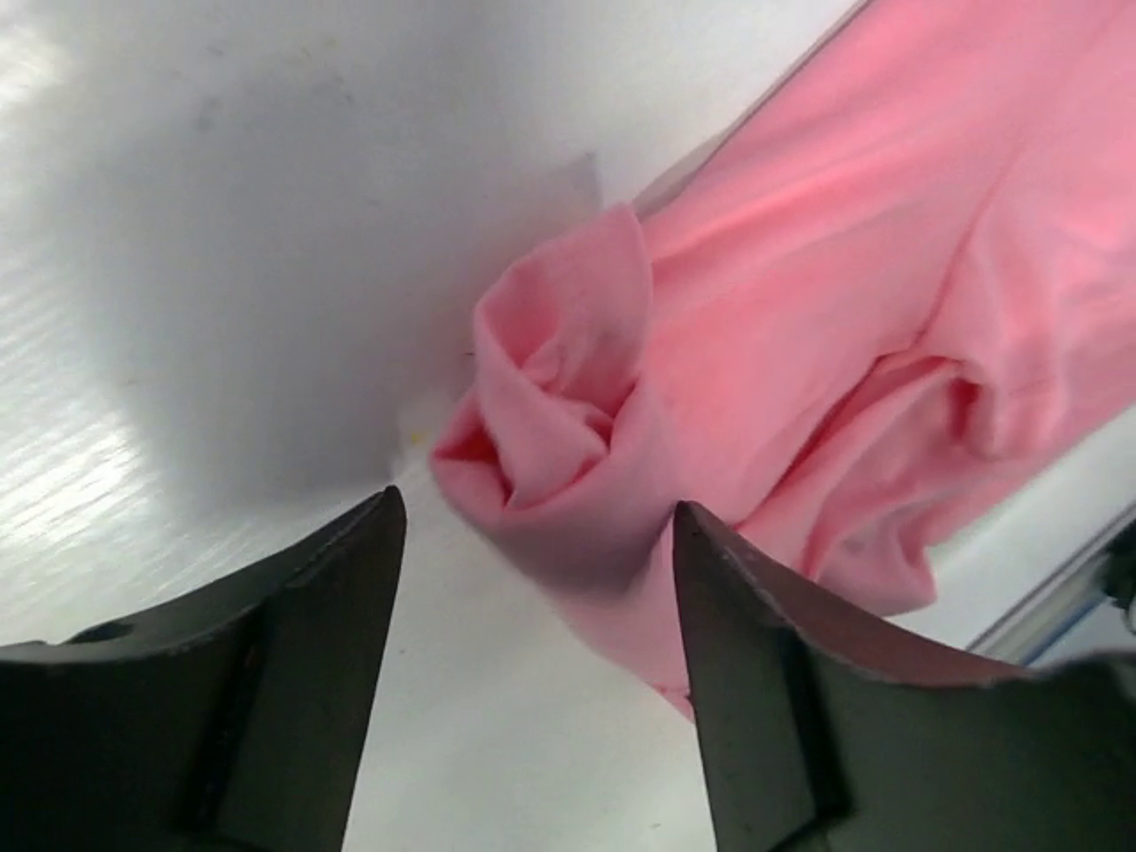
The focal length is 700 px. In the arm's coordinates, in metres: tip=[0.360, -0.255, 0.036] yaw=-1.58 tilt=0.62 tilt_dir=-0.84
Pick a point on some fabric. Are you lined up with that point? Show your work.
Fabric: pixel (874, 320)
Spot straight below the gripper: (537, 513)
Offset right in the image ≈ 0.113 m
Offset up in the image ≈ 0.022 m
Image right, in the arm's axes = (cos(yaw), sin(yaw)) = (cos(-1.58), sin(-1.58)) = (-0.009, -1.000)
Image up, in the arm's axes = (-sin(yaw), cos(yaw)) = (1.000, -0.009)
Move = offset right · image right + offset up · image up = 0.113 · (-0.009, -1.000) + 0.022 · (1.000, -0.009) = (0.021, -0.113) m
Goal = tip + move = (0.360, -0.255) + (0.021, -0.113) = (0.381, -0.368) m
Distance to move = √(0.021² + (-0.113)²) = 0.115 m
Lined up (within 0.02 m)? 0.115 ≥ 0.02, so no
